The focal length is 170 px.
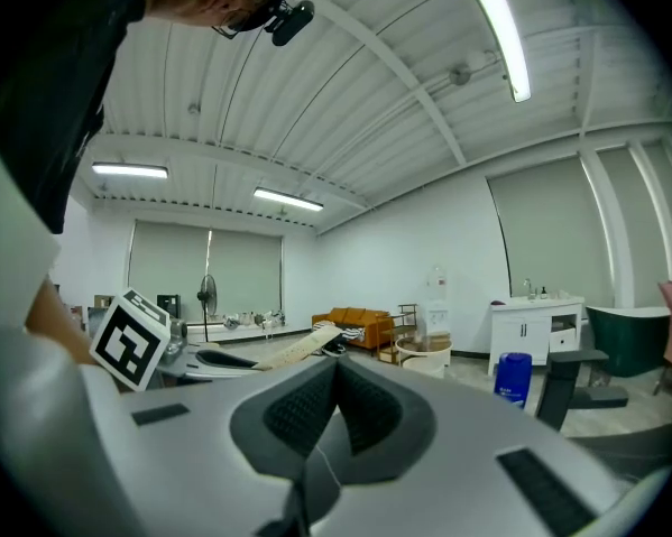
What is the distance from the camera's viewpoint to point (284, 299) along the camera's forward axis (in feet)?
13.669

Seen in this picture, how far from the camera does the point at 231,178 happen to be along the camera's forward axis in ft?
7.901

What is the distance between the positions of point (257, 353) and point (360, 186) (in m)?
3.591

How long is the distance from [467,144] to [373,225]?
2.238 metres

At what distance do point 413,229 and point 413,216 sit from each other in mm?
228

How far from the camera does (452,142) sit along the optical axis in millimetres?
1589

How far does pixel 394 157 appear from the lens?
7.187 ft

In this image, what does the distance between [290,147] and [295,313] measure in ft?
12.036

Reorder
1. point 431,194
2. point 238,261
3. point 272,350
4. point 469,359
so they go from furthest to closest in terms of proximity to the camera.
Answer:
point 238,261 > point 272,350 > point 431,194 > point 469,359

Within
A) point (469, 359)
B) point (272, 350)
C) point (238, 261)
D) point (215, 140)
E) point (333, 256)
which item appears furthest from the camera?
point (333, 256)

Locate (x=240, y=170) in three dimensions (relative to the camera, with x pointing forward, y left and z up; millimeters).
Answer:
(2263, 1500, 1551)

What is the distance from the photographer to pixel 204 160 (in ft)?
5.570

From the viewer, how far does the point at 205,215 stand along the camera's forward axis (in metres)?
3.146

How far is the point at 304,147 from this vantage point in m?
1.975

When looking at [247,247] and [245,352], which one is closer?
[245,352]

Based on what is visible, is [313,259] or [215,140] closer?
[215,140]

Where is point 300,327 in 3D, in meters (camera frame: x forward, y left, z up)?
(4.289, 0.953, -1.579)

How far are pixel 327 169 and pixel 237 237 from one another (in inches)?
105.71

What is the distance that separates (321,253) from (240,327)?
9.409 ft

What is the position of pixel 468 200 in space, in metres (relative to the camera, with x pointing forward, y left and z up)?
(2.063, -1.976, 1.034)

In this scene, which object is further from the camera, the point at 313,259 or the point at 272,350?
the point at 313,259

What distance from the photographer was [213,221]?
3.412m

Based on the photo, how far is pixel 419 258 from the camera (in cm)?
268.0
